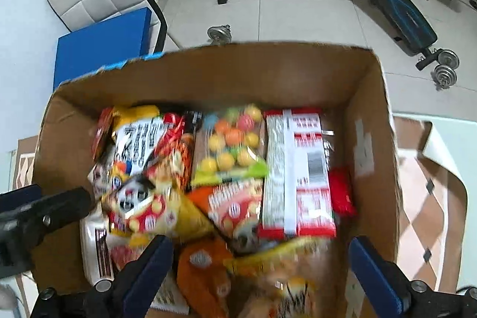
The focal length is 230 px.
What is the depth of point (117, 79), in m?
0.174
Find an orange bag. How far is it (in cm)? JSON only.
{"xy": [206, 278], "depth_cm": 18.5}
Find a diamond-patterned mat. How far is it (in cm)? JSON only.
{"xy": [433, 203], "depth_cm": 21.4}
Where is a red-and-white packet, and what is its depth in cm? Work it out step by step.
Pixel: (295, 174)
Opposite edges: (268, 173), (328, 173)
Size in the image = 328 - 268 = 60 px
Real size ~ 5.2 cm
Depth = focal length * real size / size in the image = 230 * 5.2 / 60 = 19.9 cm
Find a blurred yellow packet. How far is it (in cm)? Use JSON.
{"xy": [280, 293], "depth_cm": 16.3}
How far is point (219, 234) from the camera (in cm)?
19.9
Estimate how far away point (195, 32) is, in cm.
116.4
